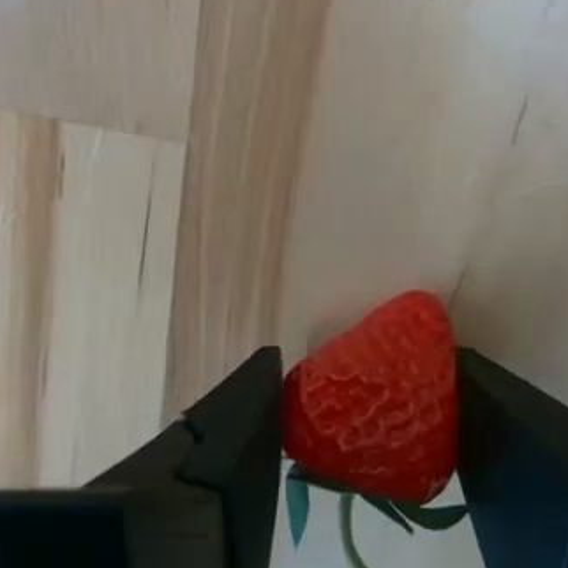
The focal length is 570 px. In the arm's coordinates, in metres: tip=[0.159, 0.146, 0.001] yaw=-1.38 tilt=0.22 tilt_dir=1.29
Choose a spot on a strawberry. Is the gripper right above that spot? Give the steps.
Strawberry: pixel (371, 401)
Going straight down, the gripper lands at: (364, 372)
Offset right in the picture ≈ 0.003 m
Offset up in the picture ≈ 0.005 m, ignoring height (the point only appears below the landing spot because of the viewpoint)
Picture right, in the arm's axes = (cos(yaw), sin(yaw)) = (cos(-1.38), sin(-1.38)) = (0.190, -0.982)
Picture up, in the arm's axes = (-sin(yaw), cos(yaw)) = (0.982, 0.190)
Move = offset right × picture right + offset up × picture up = 0.003 × (0.190, -0.982) + 0.005 × (0.982, 0.190) = (0.005, -0.002) m
New position = tip + move = (0.159, 0.146) + (0.005, -0.002) = (0.164, 0.144) m
Distance to move = √(0.005² + (-0.002)²) = 0.005 m
Lined up (within 0.02 m)? 0.005 < 0.02, so yes
